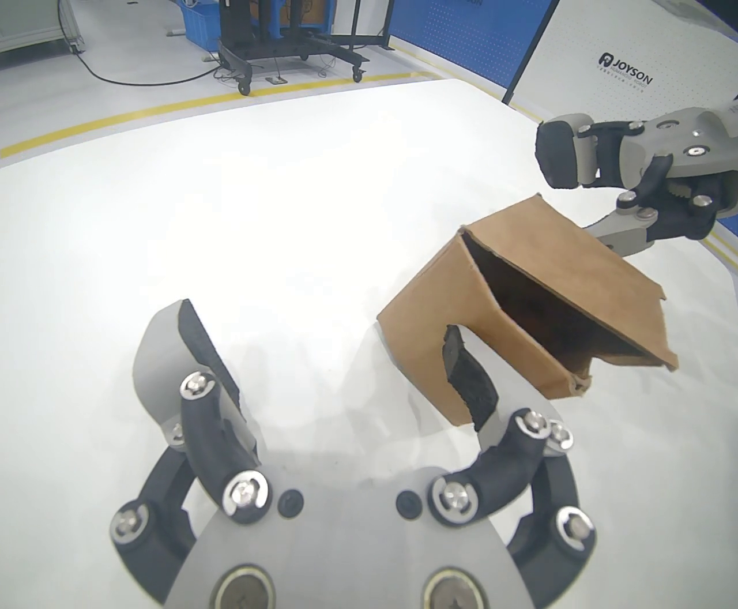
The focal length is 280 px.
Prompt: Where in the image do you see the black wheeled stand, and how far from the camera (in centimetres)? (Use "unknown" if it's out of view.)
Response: x=289, y=40, 189.0 cm

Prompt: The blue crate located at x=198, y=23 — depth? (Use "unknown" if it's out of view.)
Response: 187.6 cm

